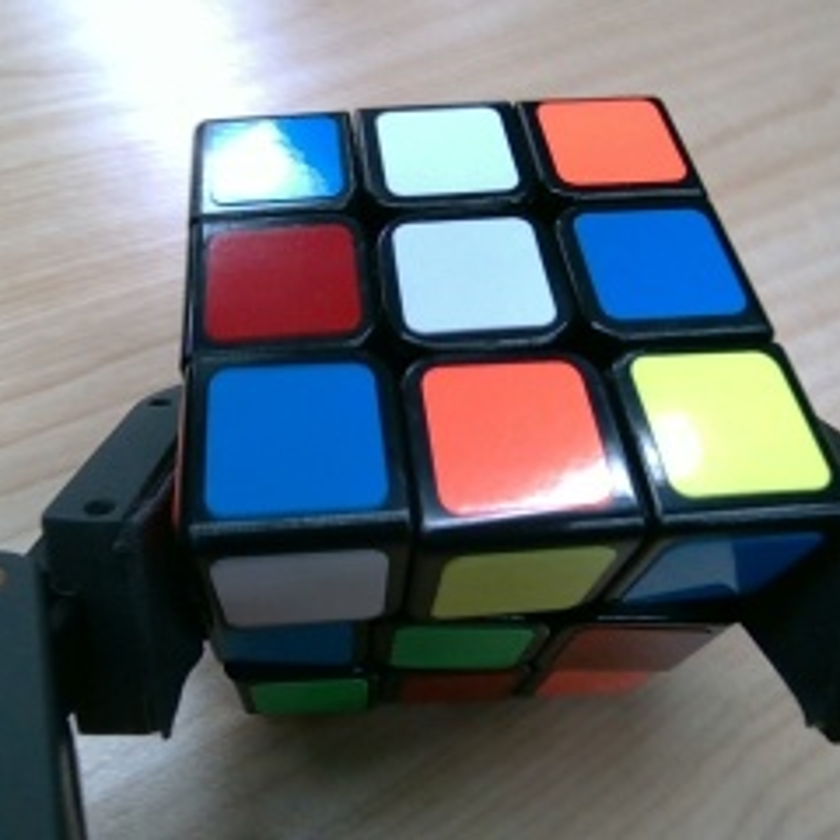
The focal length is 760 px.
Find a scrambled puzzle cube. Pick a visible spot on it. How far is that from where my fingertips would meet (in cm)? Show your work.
Where the fingertips would meet: at (445, 469), depth ≈ 11.4 cm
Scrambled puzzle cube: at (509, 470), depth ≈ 6.1 cm
Forward = object depth - fingertip depth = 6.1 - 11.4 = -5.3 cm
Right of the fingertips ≈ 0.1 cm
Down from the fingertips ≈ -0.3 cm
Distance = sqrt(forward^2 + right^2 + down^2) = sqrt((-5.3)^2 + 0.1^2 + (-0.3)^2) = 5.3 cm
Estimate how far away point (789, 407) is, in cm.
6.5
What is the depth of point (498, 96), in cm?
18.3
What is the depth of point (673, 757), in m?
0.105
